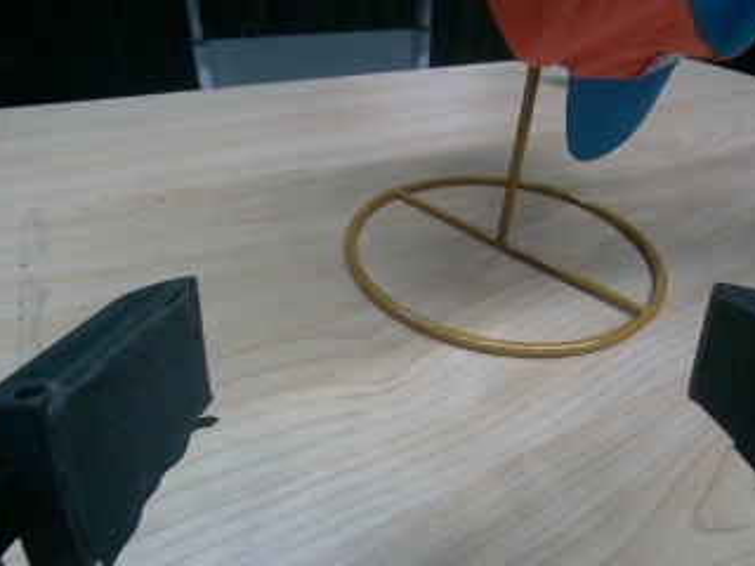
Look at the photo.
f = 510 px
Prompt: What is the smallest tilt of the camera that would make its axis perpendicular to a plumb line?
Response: 37°

